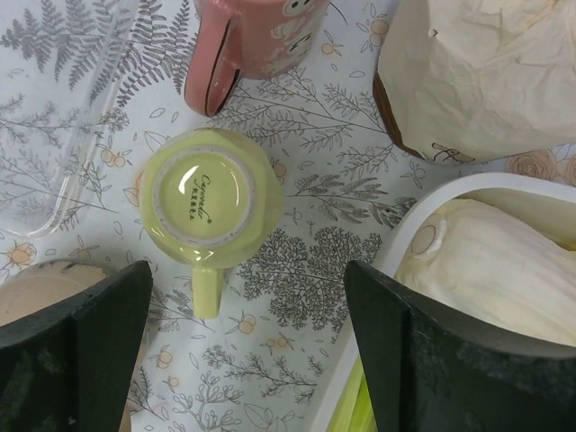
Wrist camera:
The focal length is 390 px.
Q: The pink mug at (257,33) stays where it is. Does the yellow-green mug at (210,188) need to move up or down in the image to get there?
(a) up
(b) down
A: (a)
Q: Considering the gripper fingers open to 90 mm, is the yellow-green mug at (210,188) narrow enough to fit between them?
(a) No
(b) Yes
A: (b)
